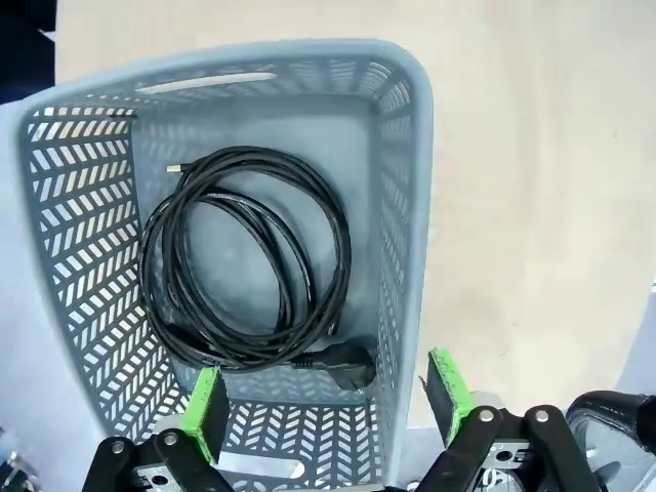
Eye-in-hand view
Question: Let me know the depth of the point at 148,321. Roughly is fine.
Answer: About 12 in

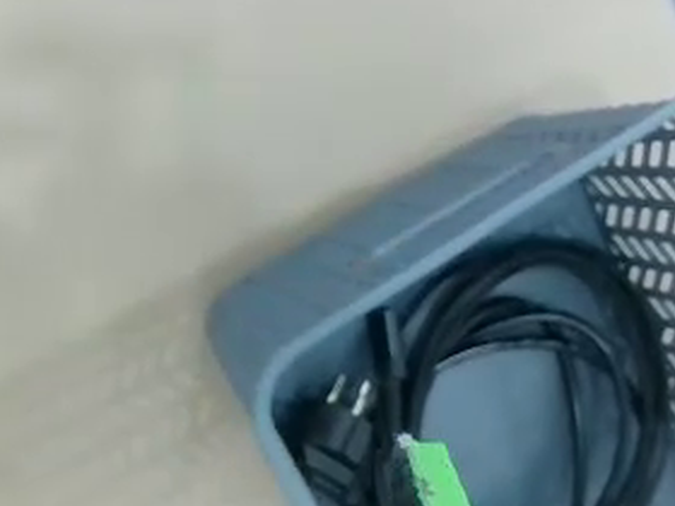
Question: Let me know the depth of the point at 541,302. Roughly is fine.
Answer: About 17 in

